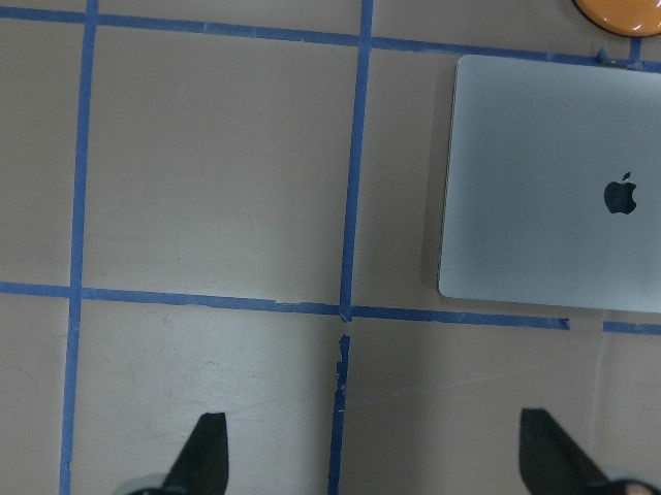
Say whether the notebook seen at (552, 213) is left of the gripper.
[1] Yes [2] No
2

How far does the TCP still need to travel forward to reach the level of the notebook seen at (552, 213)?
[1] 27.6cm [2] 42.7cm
1

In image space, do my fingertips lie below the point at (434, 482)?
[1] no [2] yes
1

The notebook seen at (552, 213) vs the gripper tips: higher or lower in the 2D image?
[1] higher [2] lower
1

